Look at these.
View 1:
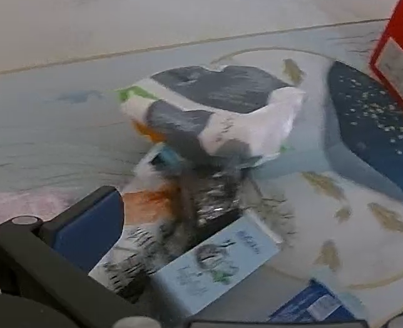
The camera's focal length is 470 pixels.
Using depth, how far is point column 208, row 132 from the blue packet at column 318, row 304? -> Roughly 12.5cm
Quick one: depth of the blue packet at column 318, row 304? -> Roughly 27.5cm
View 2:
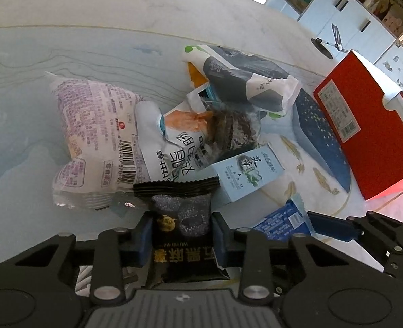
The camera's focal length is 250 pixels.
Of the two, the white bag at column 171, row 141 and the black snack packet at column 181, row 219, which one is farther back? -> The white bag
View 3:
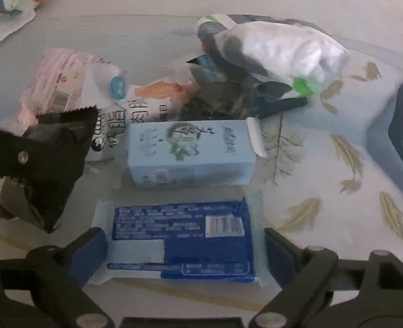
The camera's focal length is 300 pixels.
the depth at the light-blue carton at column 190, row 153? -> Roughly 16.5cm
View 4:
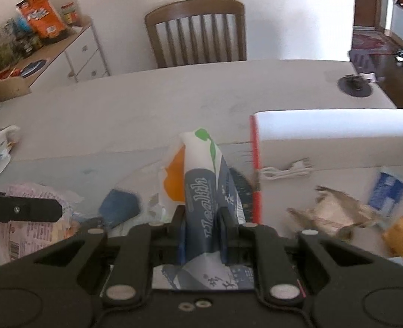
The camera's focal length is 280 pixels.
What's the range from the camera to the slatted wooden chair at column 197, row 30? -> Roughly 120.8cm
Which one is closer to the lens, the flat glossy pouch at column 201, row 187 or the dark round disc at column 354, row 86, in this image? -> The flat glossy pouch
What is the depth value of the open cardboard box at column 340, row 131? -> Roughly 34.0cm
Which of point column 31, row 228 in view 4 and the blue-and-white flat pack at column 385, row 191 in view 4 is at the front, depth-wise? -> Point column 31, row 228 in view 4
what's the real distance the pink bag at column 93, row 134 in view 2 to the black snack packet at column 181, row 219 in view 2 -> Roughly 7.0cm
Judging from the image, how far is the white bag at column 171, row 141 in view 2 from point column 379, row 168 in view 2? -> Roughly 30.0cm
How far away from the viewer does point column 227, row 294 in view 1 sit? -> Roughly 28.7cm
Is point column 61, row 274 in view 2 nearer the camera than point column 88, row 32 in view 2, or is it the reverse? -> Point column 61, row 274 in view 2
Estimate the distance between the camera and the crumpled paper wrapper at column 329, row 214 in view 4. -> Roughly 29.7cm
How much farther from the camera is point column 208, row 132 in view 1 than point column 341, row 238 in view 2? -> 7.7cm
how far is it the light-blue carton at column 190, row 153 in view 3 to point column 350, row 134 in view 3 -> Roughly 13.4cm
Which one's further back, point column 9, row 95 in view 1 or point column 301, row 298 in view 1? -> Point column 9, row 95 in view 1
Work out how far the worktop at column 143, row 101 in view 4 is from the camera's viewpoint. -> Roughly 60.1cm
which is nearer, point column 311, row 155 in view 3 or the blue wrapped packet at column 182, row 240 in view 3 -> The blue wrapped packet at column 182, row 240 in view 3
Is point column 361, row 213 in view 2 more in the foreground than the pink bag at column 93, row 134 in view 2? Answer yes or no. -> No
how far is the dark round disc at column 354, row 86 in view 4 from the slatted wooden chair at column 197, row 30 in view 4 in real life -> Roughly 89.6cm
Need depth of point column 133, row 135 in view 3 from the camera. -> Roughly 17.0cm
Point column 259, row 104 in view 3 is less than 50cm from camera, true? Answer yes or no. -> Yes
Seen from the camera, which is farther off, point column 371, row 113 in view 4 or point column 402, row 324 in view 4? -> Point column 371, row 113 in view 4
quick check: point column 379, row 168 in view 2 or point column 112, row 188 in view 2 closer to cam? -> Point column 112, row 188 in view 2
